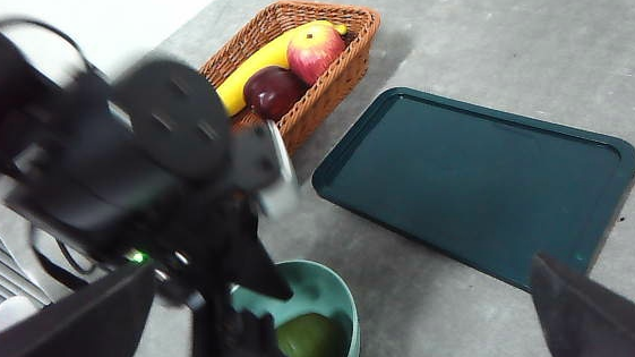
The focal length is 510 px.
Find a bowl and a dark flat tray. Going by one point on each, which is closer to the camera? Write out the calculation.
Bowl: at (340, 304), depth ≈ 39.3 cm
Dark flat tray: at (479, 177), depth ≈ 46.6 cm
Compare the depths: 39.3 < 46.6
Closer: bowl
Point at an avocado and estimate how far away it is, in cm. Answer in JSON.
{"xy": [311, 343], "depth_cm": 36.3}
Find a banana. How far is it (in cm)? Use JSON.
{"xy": [267, 59], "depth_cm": 61.8}
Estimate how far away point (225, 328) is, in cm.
28.7
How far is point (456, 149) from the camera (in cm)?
49.8
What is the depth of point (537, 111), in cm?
50.2
